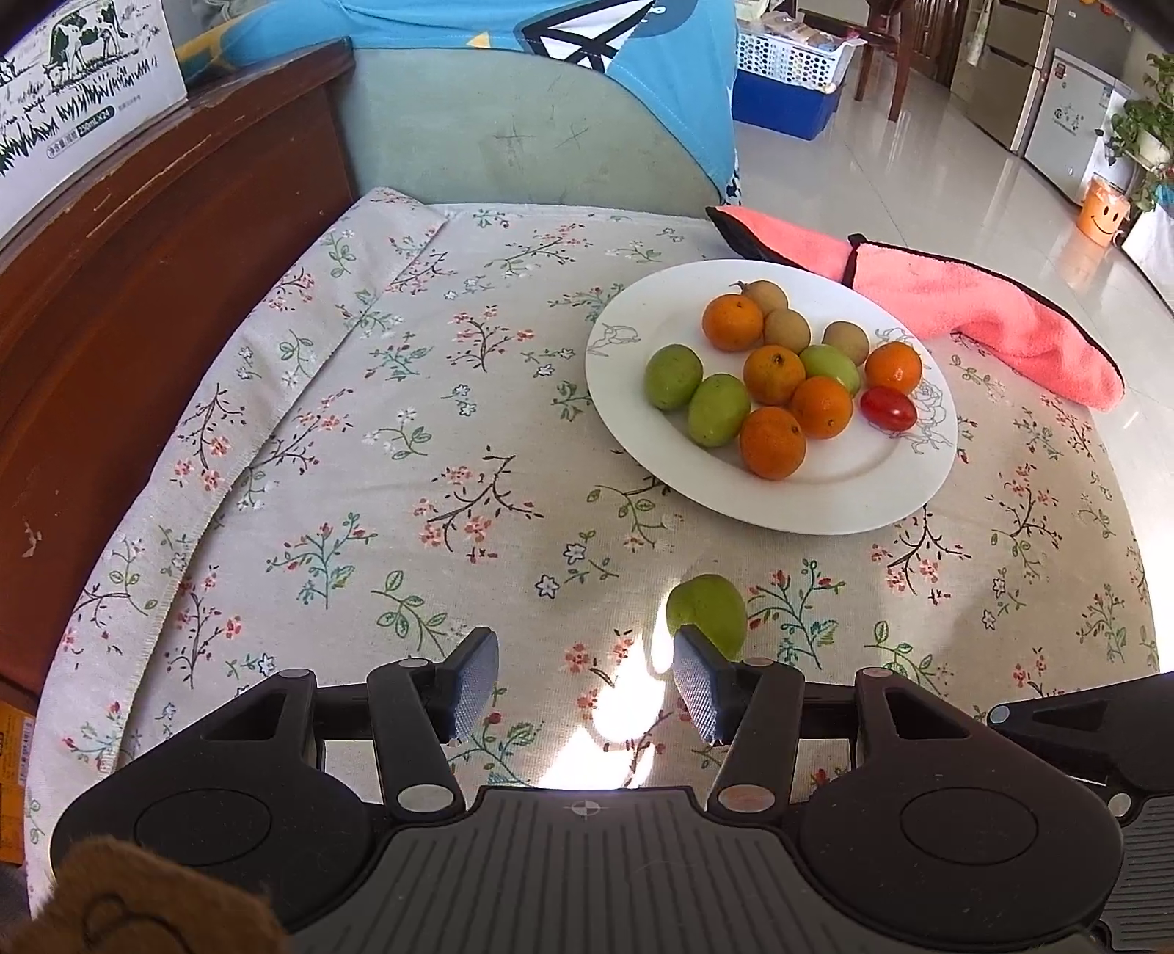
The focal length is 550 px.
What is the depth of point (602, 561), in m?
0.225
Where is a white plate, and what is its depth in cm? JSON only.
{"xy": [866, 478], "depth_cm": 23.4}
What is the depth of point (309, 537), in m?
0.234
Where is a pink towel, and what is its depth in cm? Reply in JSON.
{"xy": [935, 296], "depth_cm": 28.3}
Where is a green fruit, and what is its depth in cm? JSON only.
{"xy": [719, 405], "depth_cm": 23.5}
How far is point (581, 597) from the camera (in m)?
0.217
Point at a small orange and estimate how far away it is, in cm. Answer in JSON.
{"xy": [772, 442], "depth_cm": 22.1}
